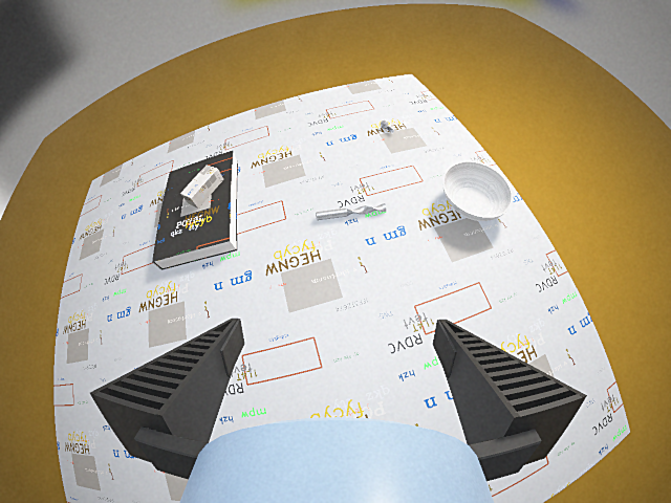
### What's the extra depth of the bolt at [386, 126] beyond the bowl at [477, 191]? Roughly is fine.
About 86 mm

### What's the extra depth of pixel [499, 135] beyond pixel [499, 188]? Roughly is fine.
About 1234 mm

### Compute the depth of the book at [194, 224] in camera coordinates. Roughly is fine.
About 411 mm

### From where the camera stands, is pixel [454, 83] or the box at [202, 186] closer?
The box at [202, 186]

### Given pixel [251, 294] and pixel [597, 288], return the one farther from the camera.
Pixel [597, 288]

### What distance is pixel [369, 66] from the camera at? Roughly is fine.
About 2213 mm

